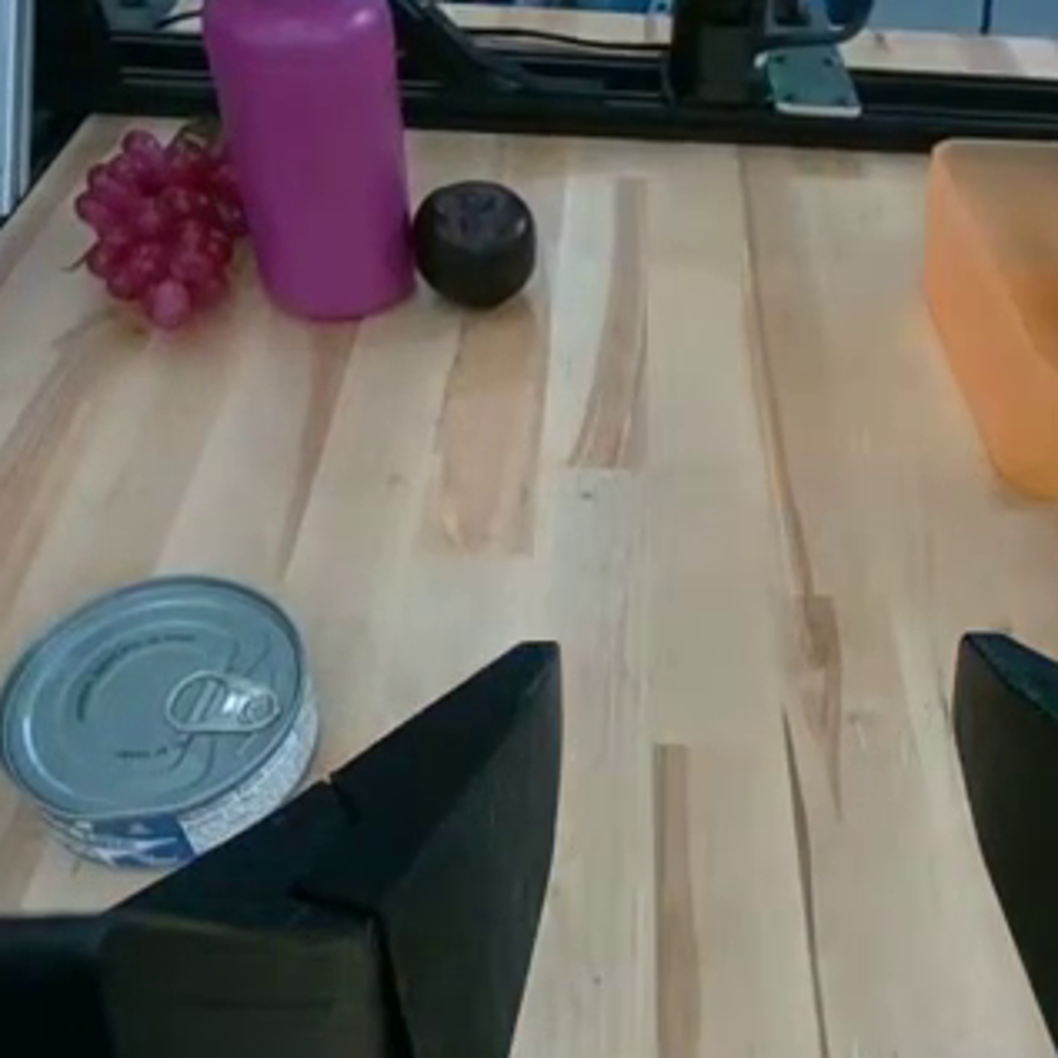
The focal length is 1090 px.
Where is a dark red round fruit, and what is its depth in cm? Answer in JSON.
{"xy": [472, 235], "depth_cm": 47.9}
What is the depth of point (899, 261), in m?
0.563
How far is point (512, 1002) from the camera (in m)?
0.086
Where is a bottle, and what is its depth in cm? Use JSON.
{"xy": [295, 18], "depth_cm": 40.7}
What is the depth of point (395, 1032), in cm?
6.1
